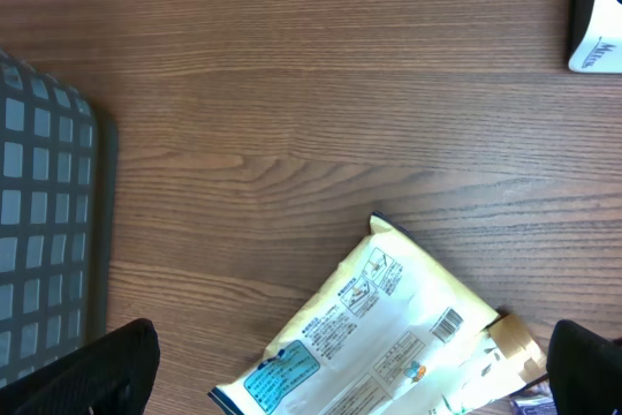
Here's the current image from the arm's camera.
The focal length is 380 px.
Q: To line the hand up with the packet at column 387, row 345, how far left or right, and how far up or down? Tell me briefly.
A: About 0.034 meters to the right and 0.163 meters down.
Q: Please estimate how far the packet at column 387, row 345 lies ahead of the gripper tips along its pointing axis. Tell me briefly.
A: 0.155 meters or so.
